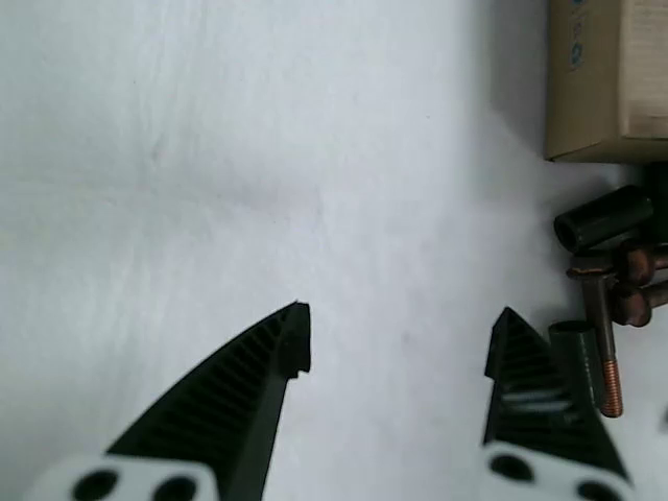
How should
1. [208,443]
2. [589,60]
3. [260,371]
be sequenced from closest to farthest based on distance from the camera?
[208,443] → [260,371] → [589,60]

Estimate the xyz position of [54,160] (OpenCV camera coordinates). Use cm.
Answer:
(-11.4, -3.5, 20.1)

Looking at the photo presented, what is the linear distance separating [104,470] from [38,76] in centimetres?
18.4

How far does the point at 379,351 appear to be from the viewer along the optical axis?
21.1 cm

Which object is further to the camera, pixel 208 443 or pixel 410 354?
pixel 410 354

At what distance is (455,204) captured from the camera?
20.8 centimetres

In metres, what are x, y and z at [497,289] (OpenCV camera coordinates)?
(0.076, 0.020, 0.211)

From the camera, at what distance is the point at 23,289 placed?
203 millimetres

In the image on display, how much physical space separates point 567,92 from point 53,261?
22.2 centimetres

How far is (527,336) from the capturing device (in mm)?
110

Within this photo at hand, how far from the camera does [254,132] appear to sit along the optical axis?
203 mm

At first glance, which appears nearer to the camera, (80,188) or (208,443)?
(208,443)

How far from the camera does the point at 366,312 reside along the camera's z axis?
0.210 metres

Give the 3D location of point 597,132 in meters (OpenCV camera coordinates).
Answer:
(0.096, -0.040, 0.169)

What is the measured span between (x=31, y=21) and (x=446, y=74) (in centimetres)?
17.5

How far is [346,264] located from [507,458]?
0.445 feet

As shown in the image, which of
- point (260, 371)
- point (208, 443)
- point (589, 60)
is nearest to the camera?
point (208, 443)

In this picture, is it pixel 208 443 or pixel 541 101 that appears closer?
pixel 208 443

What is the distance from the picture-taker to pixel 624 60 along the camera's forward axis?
6.14 inches

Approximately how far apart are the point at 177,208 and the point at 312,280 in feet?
0.216

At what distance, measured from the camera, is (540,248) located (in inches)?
8.30

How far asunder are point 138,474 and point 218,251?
137 millimetres

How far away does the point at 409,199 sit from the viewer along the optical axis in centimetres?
20.7
